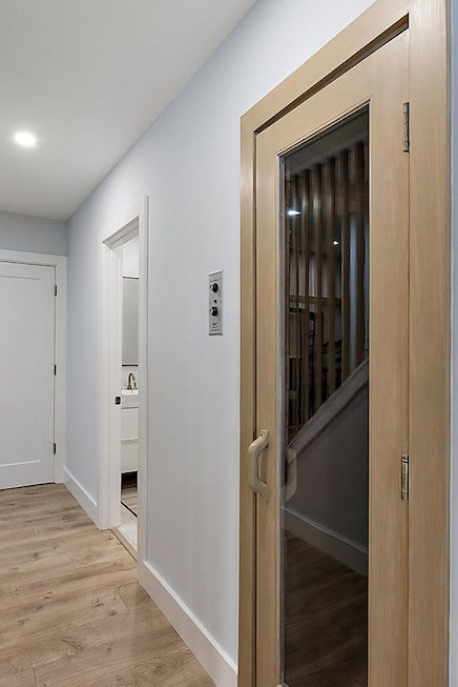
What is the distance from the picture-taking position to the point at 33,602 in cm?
253

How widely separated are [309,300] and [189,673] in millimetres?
1637

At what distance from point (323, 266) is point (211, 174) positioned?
863 millimetres

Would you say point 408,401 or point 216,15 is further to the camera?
point 216,15

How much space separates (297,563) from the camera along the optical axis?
149 centimetres

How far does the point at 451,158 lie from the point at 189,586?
2002mm

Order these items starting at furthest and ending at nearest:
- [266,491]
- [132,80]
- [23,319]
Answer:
[23,319]
[132,80]
[266,491]

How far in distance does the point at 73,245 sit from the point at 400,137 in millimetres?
3976

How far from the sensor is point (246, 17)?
179 centimetres

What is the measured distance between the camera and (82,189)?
3896mm

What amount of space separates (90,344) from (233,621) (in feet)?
8.55

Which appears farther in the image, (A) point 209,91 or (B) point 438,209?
(A) point 209,91

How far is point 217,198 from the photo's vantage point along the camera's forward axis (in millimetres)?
1953

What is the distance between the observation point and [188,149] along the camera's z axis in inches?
88.1

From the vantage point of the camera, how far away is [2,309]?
4.58 metres

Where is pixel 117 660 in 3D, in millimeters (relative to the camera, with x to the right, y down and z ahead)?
(-481, 1366, 2046)

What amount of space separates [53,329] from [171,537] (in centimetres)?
304

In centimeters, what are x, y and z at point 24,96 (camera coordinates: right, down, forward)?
(-102, -123, 244)

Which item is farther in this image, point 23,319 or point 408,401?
point 23,319

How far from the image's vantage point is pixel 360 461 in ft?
4.08

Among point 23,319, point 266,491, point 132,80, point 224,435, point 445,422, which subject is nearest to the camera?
point 445,422

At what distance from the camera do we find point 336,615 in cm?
133

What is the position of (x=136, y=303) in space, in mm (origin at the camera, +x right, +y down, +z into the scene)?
(-940, -401, 4899)
